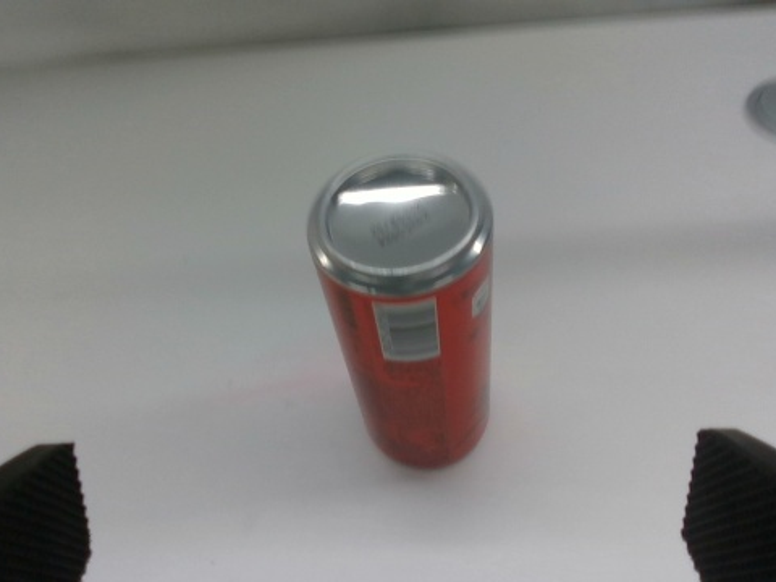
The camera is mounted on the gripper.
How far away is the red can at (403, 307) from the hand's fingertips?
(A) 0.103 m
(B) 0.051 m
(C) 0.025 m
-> A
